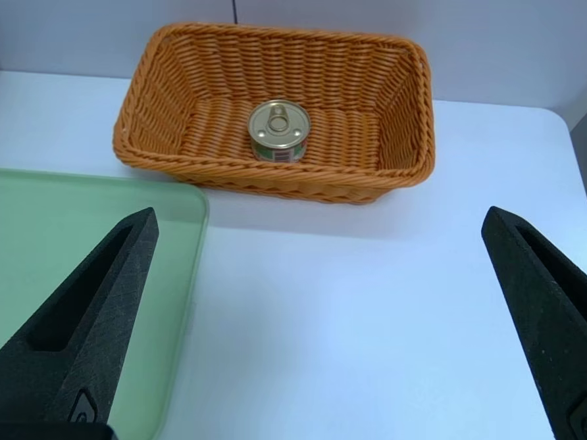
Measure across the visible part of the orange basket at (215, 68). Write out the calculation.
Actual size ≈ 29.2 cm
Opposite edges: (123, 102), (432, 124)
Apparent size = √((432 - 123)² + (124 - 102)²) = 310 px
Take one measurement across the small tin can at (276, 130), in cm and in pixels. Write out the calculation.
Actual size ≈ 6.3 cm
Opposite edges: (248, 129), (309, 132)
Apparent size = √((309 - 248)² + (132 - 129)²) = 61 px
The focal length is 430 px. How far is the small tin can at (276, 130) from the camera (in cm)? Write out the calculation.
Distance from the camera = focal length × actual size / apparent size = 430 × 6.3 / 61 = 44.4 cm
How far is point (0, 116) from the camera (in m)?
0.521
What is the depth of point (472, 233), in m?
0.438
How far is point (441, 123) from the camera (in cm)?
51.0
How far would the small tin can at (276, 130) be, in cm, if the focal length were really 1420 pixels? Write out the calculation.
Distance from the camera = focal length × actual size / apparent size = 1420 × 6.3 / 61 = 146.7 cm
